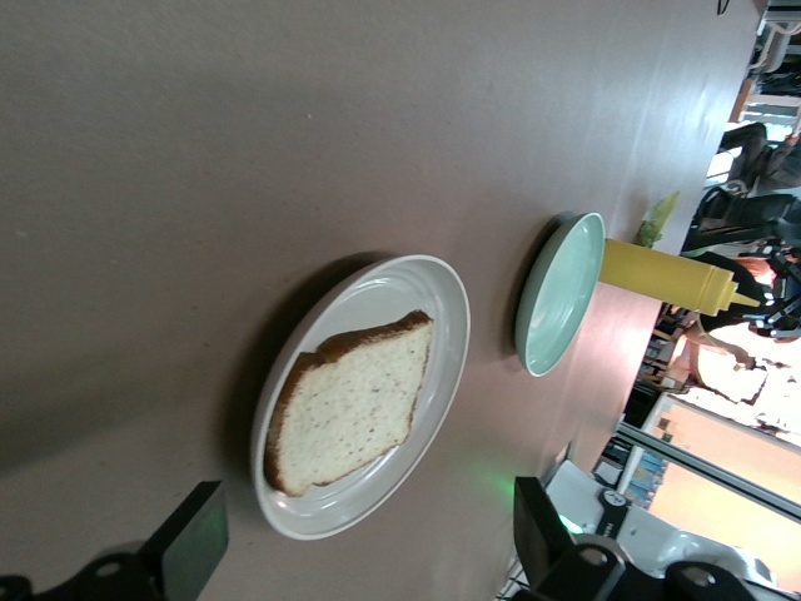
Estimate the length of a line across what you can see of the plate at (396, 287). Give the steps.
Physical size ≈ 18.9 cm
Opposite edges: (273, 526), (442, 261)
Size in pixels = sqrt((442 - 273)^2 + (526 - 261)^2) = 314 px
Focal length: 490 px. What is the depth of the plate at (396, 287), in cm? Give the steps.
Depth = focal length * physical size / size in pixels = 490 * 18.9 / 314 = 29.5 cm
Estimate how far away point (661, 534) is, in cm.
83.0
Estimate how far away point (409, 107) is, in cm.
28.4
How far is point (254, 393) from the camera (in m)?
0.263
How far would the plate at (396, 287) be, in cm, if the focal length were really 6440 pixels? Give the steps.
Depth = focal length * physical size / size in pixels = 6440 * 18.9 / 314 = 387.6 cm
